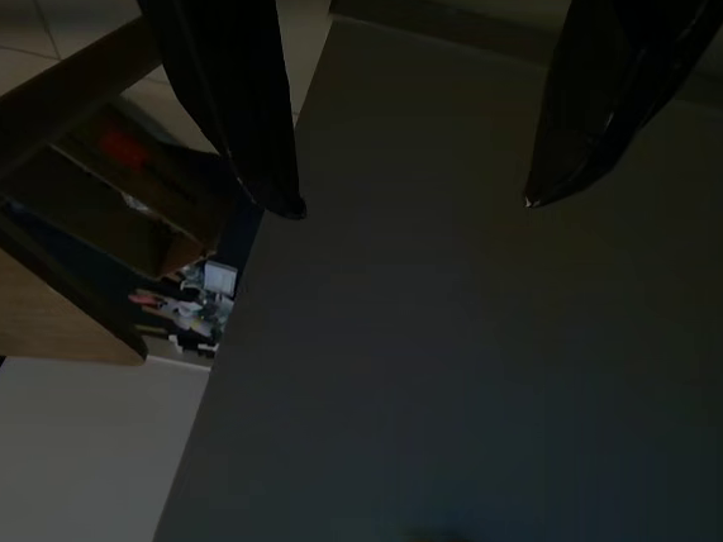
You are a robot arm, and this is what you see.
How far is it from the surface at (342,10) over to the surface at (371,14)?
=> 4.9 centimetres
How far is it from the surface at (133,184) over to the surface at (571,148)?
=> 127.4 centimetres
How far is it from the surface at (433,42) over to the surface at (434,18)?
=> 5.6 centimetres
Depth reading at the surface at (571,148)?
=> 8.7 centimetres
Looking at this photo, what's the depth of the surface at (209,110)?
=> 7.5 centimetres
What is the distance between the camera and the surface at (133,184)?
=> 120.6 centimetres
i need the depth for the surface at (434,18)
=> 85.2 centimetres
